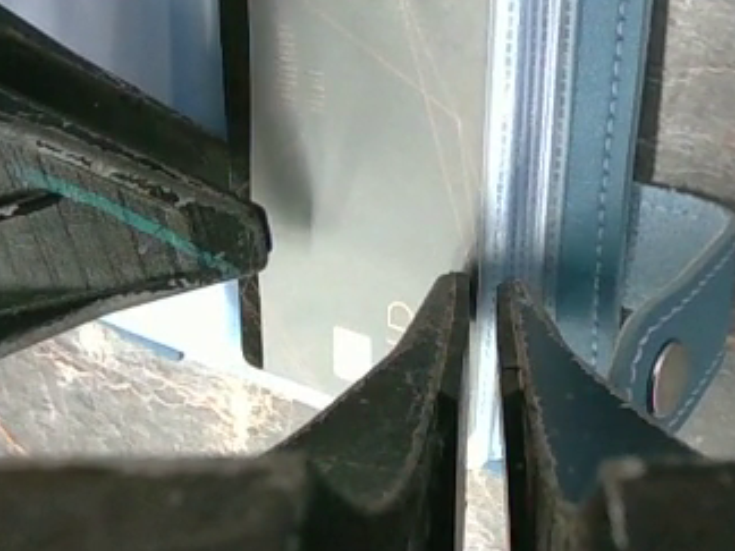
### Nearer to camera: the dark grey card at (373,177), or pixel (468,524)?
The nearer one is the dark grey card at (373,177).

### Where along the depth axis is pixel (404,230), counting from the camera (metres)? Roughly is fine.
Looks like 0.15 m.

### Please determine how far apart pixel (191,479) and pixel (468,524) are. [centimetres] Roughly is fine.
Somewhere around 16 cm.

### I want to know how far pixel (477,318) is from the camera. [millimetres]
Roughly 147 mm from the viewpoint.

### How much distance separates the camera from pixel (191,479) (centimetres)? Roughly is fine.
About 4 cm from the camera.

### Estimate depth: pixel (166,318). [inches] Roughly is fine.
About 8 in.

